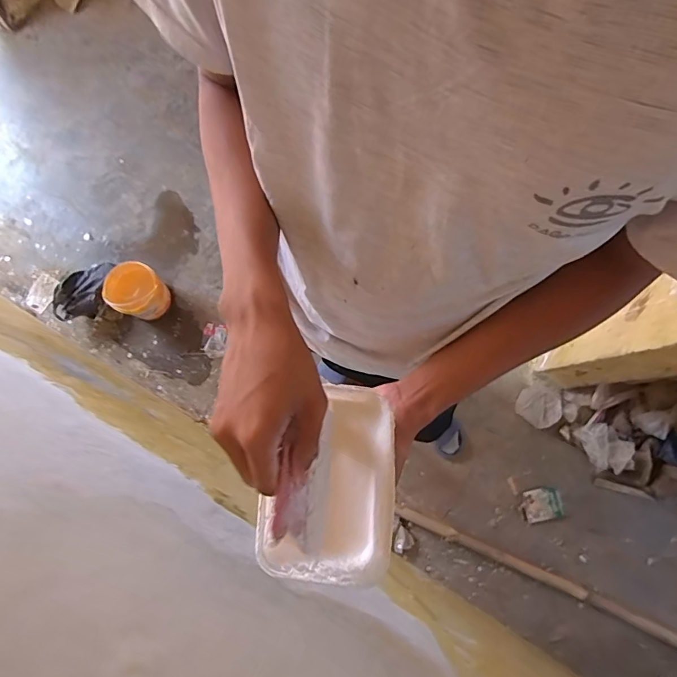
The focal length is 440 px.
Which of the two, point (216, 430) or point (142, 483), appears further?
point (142, 483)

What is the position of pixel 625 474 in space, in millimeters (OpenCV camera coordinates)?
(849, 403, 1314)

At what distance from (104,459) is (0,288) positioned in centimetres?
102.7

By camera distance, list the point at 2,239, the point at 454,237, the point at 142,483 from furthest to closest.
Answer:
the point at 2,239, the point at 142,483, the point at 454,237

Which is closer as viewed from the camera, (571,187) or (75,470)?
(571,187)

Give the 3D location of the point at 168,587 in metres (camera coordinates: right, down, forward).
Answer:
(-0.185, 0.271, 0.483)

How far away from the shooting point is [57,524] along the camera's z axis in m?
0.475

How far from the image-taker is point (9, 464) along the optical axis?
1.710 feet

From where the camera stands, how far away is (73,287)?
53.18 inches

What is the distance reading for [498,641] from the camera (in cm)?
114.9

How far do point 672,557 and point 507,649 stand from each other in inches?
24.91

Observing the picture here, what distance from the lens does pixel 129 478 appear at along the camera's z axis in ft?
2.227

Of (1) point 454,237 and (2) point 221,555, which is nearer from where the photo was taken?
(1) point 454,237

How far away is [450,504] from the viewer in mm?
1326

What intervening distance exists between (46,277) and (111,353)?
31.3 cm

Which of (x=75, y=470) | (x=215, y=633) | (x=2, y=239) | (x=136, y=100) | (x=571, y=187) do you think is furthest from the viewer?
(x=136, y=100)

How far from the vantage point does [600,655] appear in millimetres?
1274

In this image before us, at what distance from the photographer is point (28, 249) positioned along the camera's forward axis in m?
1.411

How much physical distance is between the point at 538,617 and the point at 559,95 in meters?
1.527

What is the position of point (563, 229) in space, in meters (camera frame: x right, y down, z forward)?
(0.127, -0.061, 0.251)

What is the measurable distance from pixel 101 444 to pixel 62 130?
130.9cm

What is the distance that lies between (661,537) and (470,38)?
1.649 m

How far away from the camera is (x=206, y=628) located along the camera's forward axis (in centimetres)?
46.3
